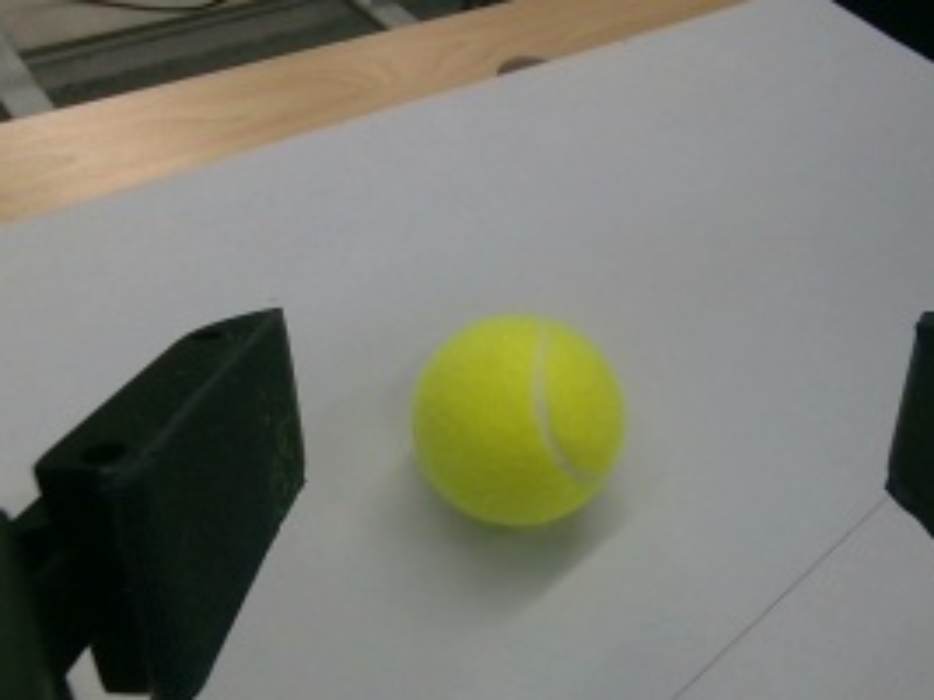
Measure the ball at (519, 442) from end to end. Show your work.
Actual size ~ 6.2 cm
Opposite edges: (519, 316), (519, 526)
Size in the image = 526 - 316 = 210 px
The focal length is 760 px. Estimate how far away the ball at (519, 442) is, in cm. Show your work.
Distance from the camera = focal length * actual size / size in the image = 760 * 6.2 / 210 = 22.4 cm
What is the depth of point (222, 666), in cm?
21.3
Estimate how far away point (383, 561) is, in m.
0.241
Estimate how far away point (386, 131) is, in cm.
37.9
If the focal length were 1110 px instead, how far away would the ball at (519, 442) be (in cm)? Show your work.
Distance from the camera = focal length * actual size / size in the image = 1110 * 6.2 / 210 = 32.8 cm
